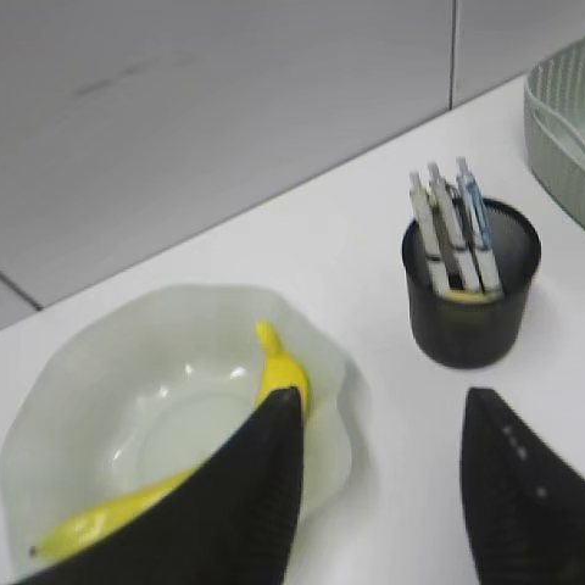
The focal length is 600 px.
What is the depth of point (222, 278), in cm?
48.1
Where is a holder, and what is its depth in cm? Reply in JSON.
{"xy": [471, 306], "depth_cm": 33.1}
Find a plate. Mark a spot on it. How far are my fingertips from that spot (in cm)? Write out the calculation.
Where the fingertips would meet: at (380, 447), depth ≈ 12.0 cm
Plate: at (135, 354), depth ≈ 41.2 cm
Forward = object depth − fingertip depth = 41.2 − 12.0 = 29.2 cm
Right of the fingertips ≈ -16.1 cm
Down from the fingertips ≈ 2.2 cm
Distance = √(forward² + right² + down²) = √(29.2² + (-16.1)² + 2.2²) = 33.4 cm
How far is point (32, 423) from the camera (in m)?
0.373
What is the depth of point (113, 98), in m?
0.374
